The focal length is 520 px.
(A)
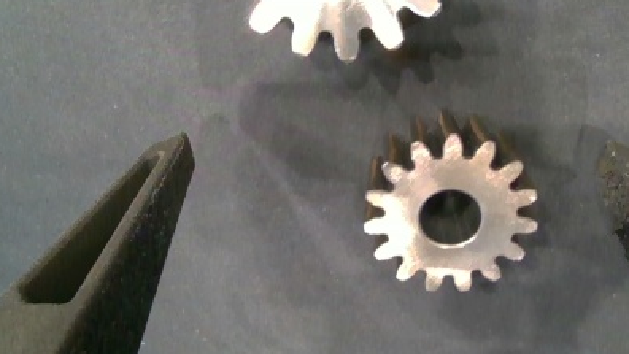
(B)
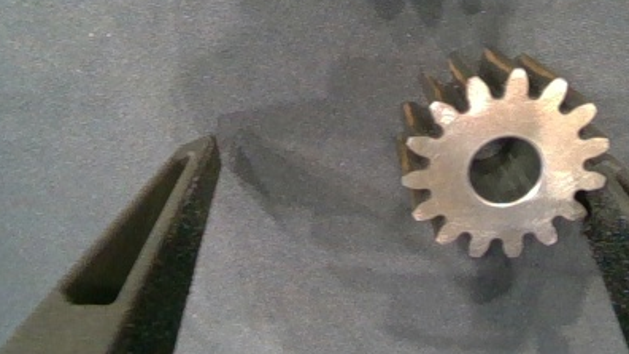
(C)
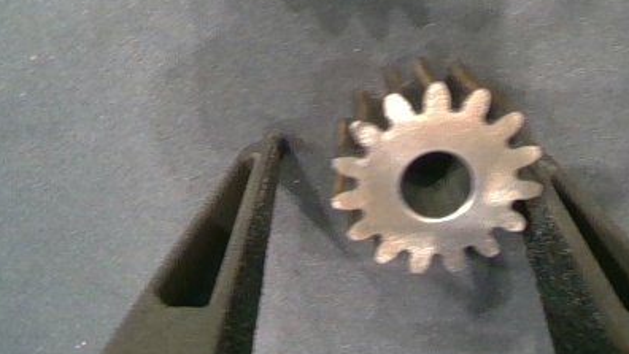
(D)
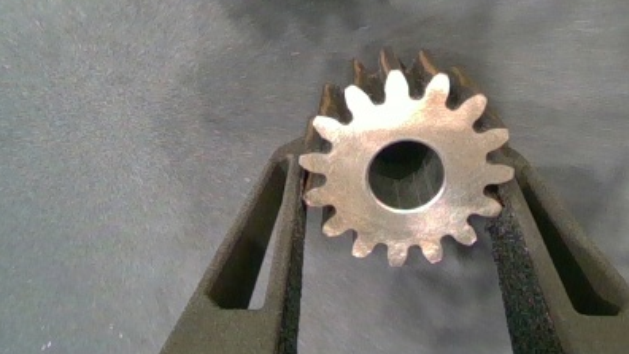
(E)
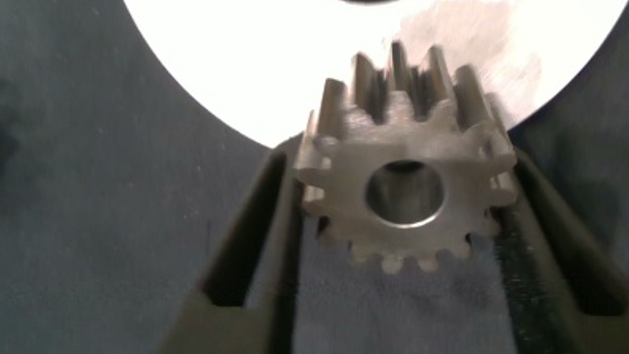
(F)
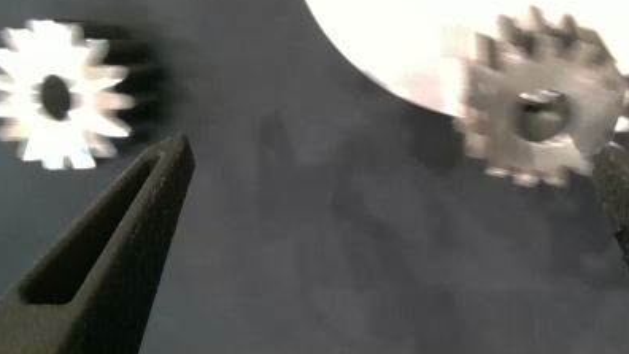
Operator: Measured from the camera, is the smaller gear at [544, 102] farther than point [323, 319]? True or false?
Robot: False.
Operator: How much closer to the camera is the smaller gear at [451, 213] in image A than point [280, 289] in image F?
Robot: 86 mm.
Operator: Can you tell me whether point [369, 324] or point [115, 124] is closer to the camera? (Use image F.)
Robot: Point [115, 124].
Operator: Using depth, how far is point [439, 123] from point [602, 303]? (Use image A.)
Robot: ~79 mm.
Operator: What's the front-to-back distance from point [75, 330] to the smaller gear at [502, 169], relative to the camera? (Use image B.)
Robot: ~36 mm.
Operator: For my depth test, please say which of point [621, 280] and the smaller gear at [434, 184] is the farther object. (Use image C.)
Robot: The smaller gear at [434, 184].
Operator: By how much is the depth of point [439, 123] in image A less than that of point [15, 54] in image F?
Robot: 38 mm.
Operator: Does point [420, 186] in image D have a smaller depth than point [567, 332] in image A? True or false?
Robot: True.
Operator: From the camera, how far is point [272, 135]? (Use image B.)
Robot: ~131 mm.
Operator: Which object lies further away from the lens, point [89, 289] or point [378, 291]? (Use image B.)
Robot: Point [378, 291].
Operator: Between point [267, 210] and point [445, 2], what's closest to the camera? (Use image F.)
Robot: Point [445, 2].
